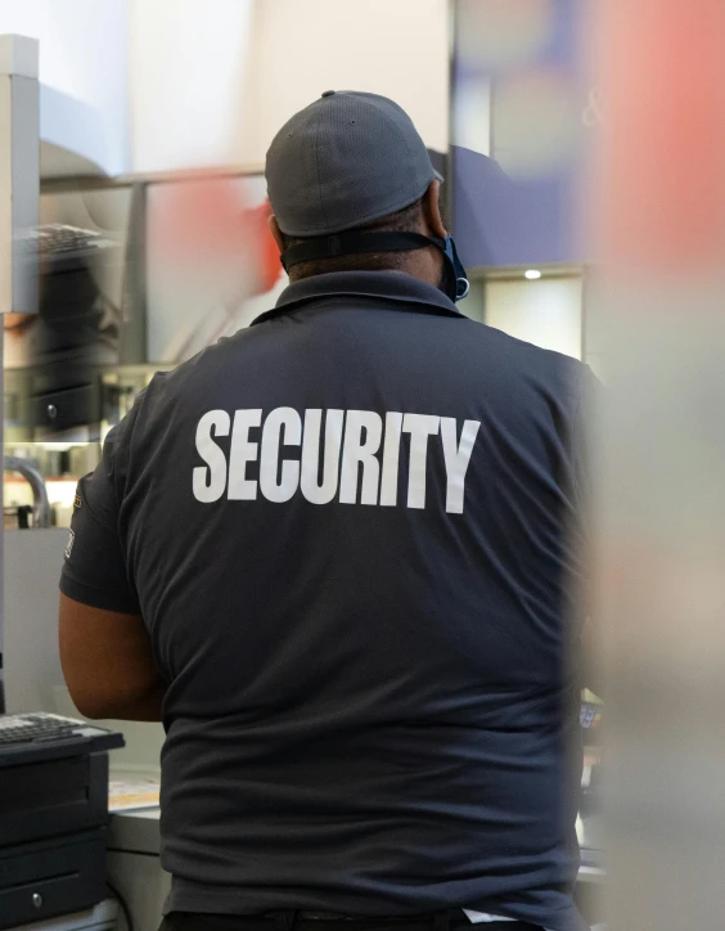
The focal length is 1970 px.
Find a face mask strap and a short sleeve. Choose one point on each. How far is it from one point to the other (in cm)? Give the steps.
Face mask strap: at (381, 246), depth ≈ 205.8 cm
Short sleeve: at (99, 540), depth ≈ 207.1 cm
Offset in the image plane ≈ 42.7 cm
Depth offset = 207.1 - 205.8 = 1.3 cm
Distance = √(offset in the image plane² + depth offset²) = √(42.7² + 1.3²) = 42.7 cm
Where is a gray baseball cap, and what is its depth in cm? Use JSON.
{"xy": [346, 165], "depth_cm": 204.0}
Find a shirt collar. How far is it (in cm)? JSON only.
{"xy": [365, 289], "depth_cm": 202.4}
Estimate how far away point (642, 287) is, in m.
1.001
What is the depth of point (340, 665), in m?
1.882
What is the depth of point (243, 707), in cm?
192.6
